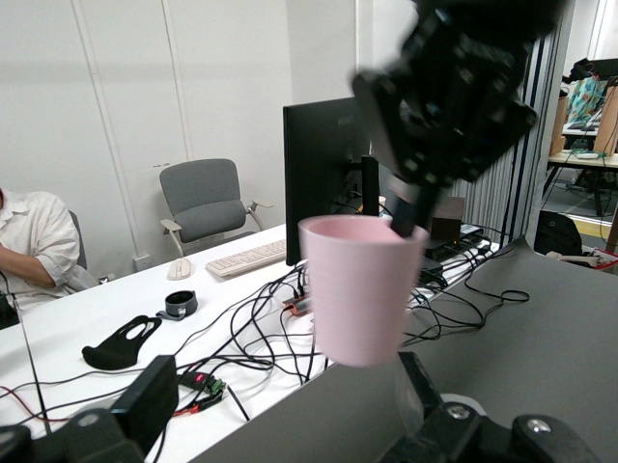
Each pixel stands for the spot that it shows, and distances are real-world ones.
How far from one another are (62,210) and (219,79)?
52.84 inches

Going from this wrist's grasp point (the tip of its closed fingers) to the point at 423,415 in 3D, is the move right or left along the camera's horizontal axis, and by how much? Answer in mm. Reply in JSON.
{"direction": "right", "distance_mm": 45}

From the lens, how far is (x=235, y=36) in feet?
7.32

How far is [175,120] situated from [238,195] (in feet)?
1.81

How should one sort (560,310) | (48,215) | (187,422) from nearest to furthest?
(187,422) → (560,310) → (48,215)

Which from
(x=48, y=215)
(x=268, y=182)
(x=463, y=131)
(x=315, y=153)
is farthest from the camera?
(x=268, y=182)

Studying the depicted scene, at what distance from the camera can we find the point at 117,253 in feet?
6.91

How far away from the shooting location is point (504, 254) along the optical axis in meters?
1.09

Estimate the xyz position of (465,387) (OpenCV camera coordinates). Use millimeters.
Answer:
(261, 258, 630)

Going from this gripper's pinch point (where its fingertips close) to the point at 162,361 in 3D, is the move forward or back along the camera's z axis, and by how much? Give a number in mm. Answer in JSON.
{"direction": "back", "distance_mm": 23}

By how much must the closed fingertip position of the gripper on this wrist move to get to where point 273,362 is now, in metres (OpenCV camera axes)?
(-0.064, 0.183, 0.557)

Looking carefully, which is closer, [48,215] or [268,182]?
[48,215]

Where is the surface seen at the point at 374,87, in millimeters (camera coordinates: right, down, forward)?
(37, -87, 220)

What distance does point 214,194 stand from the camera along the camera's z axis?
2.18m

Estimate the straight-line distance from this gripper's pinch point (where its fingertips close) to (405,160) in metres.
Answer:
0.15

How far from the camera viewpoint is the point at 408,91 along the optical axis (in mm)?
229

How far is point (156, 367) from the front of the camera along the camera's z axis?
136 mm

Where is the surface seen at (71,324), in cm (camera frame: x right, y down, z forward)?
(-57.4, 21.3, 88.6)

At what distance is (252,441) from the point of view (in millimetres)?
559

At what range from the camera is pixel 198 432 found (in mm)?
581

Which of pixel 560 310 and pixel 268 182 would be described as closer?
pixel 560 310

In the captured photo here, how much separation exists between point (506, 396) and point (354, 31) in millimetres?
2012

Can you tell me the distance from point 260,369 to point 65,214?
0.97 m

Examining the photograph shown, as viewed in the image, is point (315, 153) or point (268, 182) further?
point (268, 182)

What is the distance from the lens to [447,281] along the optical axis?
969 mm

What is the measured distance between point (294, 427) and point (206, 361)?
0.801 feet

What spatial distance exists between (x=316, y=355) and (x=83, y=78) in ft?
6.00
